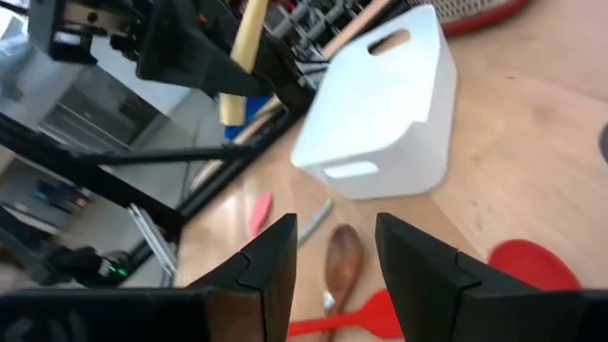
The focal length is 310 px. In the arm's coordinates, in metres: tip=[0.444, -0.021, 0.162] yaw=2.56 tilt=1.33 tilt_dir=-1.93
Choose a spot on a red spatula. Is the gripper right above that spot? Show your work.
Red spatula: pixel (527, 266)
Where the gripper would land: below the picture
Gap right in the picture ≈ 0.040 m
Gap up in the picture ≈ 0.039 m
Picture right, in the arm's axes = (cos(yaw), sin(yaw)) = (cos(2.56), sin(2.56)) = (-0.836, 0.549)
Picture up, in the arm's axes = (-sin(yaw), cos(yaw)) = (-0.549, -0.836)
Move = gap right * picture right + gap up * picture up = 0.040 * (-0.836, 0.549) + 0.039 * (-0.549, -0.836) = (-0.055, -0.011) m
Goal = tip + move = (0.444, -0.021) + (-0.055, -0.011) = (0.389, -0.032) m
Distance to move = sqrt((-0.055)^2 + (-0.011)^2) = 0.056 m
Lined up (within 0.02 m)? 0.056 >= 0.02, so no
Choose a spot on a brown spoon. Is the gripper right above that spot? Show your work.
Brown spoon: pixel (343, 261)
Where the gripper would land: below the picture
Gap right in the picture ≈ -0.095 m
Gap up in the picture ≈ 0.103 m
Picture right, in the arm's axes = (cos(yaw), sin(yaw)) = (cos(2.56), sin(2.56)) = (-0.836, 0.549)
Picture up, in the arm's axes = (-sin(yaw), cos(yaw)) = (-0.549, -0.836)
Move = gap right * picture right + gap up * picture up = -0.095 * (-0.836, 0.549) + 0.103 * (-0.549, -0.836) = (0.023, -0.138) m
Goal = tip + move = (0.444, -0.021) + (0.023, -0.138) = (0.467, -0.159) m
Distance to move = sqrt(0.023^2 + (-0.138)^2) = 0.140 m
Lined up (within 0.02 m)? 0.140 >= 0.02, so no
